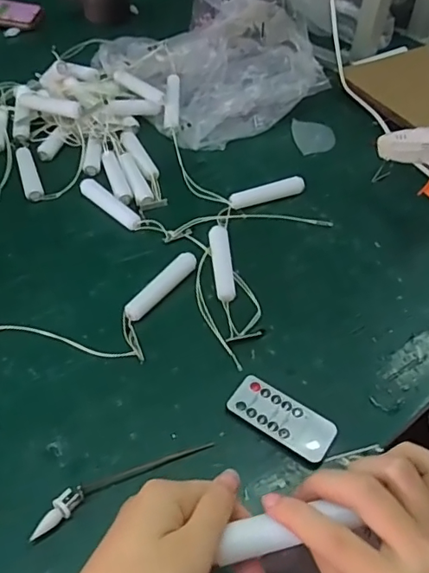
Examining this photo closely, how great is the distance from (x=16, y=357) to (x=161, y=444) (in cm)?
15.2

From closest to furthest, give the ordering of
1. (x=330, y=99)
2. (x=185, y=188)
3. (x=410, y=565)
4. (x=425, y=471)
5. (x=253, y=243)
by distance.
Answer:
(x=410, y=565) → (x=425, y=471) → (x=253, y=243) → (x=185, y=188) → (x=330, y=99)

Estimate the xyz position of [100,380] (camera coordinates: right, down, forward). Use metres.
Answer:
(-0.095, 0.079, 0.438)

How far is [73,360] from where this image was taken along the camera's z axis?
1.478ft

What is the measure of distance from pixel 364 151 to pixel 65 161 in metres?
0.38

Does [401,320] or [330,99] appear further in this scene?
[330,99]

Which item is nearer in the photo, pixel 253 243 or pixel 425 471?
pixel 425 471

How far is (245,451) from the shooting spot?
0.40 metres

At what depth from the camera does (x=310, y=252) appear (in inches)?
21.53

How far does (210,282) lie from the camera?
1.674 ft

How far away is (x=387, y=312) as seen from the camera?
499mm

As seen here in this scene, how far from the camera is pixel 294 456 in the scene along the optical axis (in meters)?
0.40

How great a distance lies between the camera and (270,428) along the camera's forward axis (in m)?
0.41

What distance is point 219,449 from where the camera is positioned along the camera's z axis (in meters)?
0.40

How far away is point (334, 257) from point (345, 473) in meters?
0.31

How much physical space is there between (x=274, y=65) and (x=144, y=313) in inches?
16.92

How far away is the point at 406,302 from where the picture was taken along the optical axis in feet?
1.68

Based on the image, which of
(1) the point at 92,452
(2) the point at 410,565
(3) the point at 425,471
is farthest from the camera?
(1) the point at 92,452

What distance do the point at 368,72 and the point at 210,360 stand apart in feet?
1.80

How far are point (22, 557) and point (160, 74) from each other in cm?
60.3

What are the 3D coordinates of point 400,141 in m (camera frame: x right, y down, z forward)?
(0.210, -0.164, 0.586)

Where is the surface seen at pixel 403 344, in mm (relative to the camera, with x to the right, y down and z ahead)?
(175, 53, 481)
